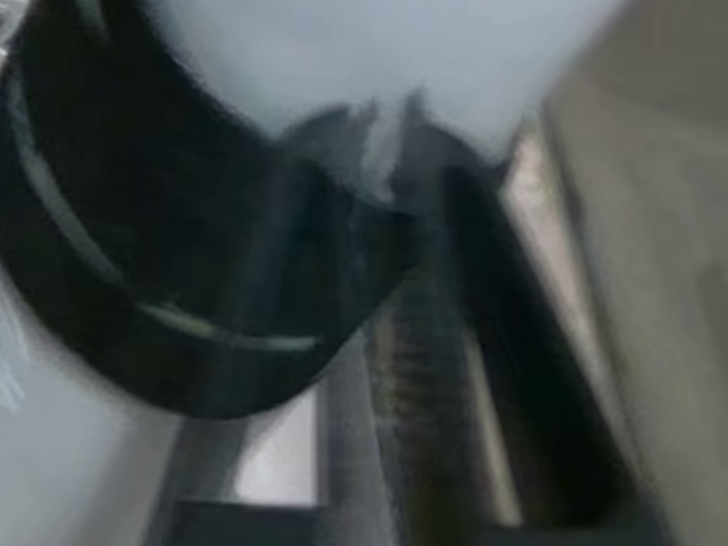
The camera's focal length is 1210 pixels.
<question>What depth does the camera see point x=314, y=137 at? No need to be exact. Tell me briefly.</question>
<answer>Measured from the camera, point x=314, y=137 is 0.11 meters away.</answer>
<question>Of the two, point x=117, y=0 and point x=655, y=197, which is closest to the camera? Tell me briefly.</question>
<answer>Of the two, point x=117, y=0 and point x=655, y=197, the one nearest the camera is point x=117, y=0.</answer>
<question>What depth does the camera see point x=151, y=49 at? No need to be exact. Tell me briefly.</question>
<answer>Looking through the camera, point x=151, y=49 is about 0.11 meters away.</answer>
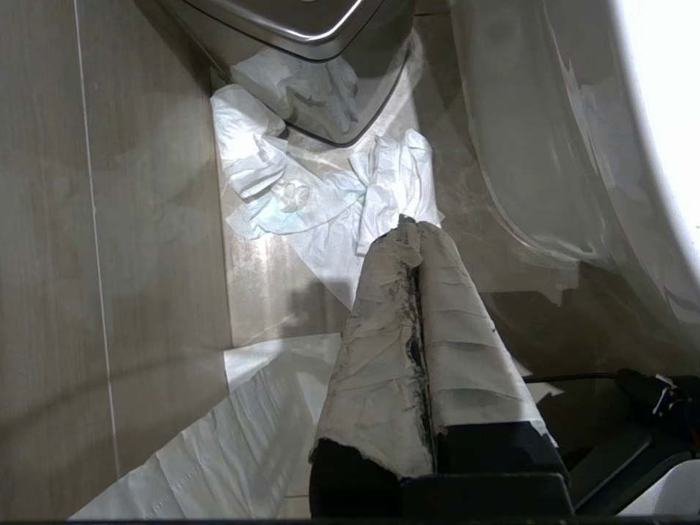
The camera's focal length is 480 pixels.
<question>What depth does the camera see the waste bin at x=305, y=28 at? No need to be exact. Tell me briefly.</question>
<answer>Measured from the camera, the waste bin at x=305, y=28 is 0.32 meters away.</answer>
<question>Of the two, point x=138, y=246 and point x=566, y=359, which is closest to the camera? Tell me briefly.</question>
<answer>Of the two, point x=138, y=246 and point x=566, y=359, the one nearest the camera is point x=138, y=246.</answer>
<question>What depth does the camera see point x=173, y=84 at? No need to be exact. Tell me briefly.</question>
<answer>Looking through the camera, point x=173, y=84 is about 0.51 meters away.</answer>
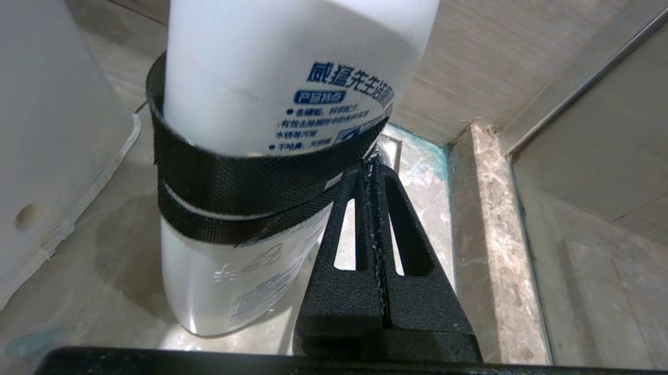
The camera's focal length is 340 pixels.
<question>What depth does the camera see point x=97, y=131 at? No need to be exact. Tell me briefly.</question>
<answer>Measured from the camera, point x=97, y=131 is 0.24 meters away.</answer>
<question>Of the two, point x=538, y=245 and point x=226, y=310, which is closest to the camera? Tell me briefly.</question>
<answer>Of the two, point x=538, y=245 and point x=226, y=310, the one nearest the camera is point x=226, y=310.</answer>
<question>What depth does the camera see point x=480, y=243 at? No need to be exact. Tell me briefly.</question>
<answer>Looking through the camera, point x=480, y=243 is about 0.31 meters away.</answer>
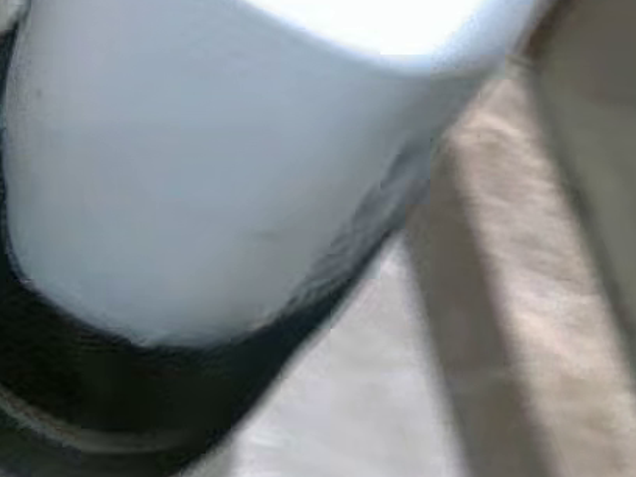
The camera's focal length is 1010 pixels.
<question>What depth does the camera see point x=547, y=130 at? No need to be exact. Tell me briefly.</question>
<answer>Measured from the camera, point x=547, y=130 is 0.41 meters away.</answer>
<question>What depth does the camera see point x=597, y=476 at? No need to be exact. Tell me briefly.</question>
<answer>Looking through the camera, point x=597, y=476 is about 0.32 meters away.</answer>
